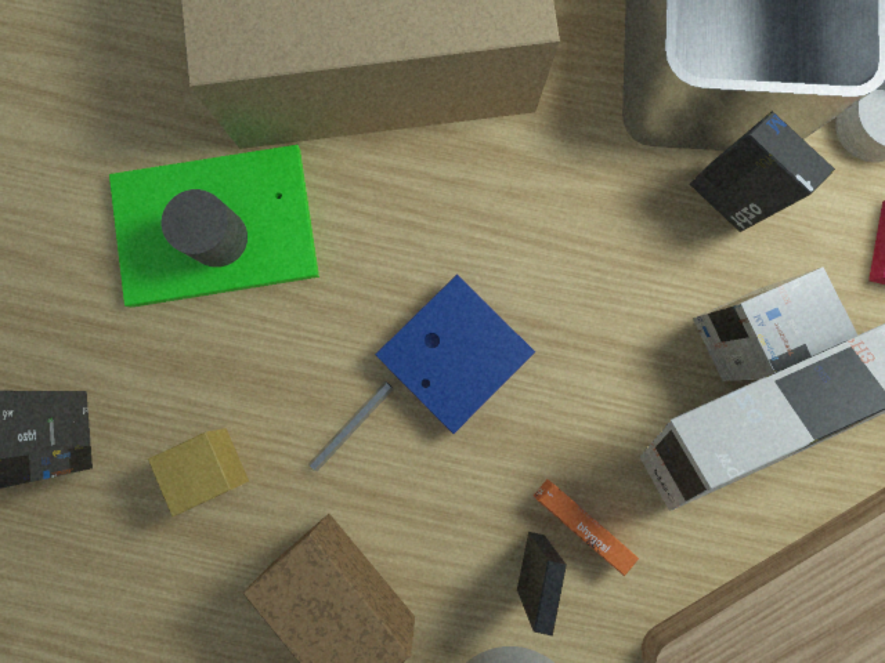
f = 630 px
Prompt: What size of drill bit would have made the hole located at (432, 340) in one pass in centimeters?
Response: approximately 0.9 cm

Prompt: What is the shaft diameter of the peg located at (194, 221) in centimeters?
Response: approximately 3.6 cm

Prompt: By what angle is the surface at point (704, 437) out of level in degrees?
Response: approximately 18°

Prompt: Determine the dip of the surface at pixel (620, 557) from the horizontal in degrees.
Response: approximately 0°

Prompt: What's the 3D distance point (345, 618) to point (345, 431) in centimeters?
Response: approximately 10.1 cm

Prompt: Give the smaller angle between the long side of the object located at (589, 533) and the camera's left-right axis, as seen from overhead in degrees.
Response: approximately 41°

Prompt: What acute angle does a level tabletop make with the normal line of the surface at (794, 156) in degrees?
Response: approximately 90°

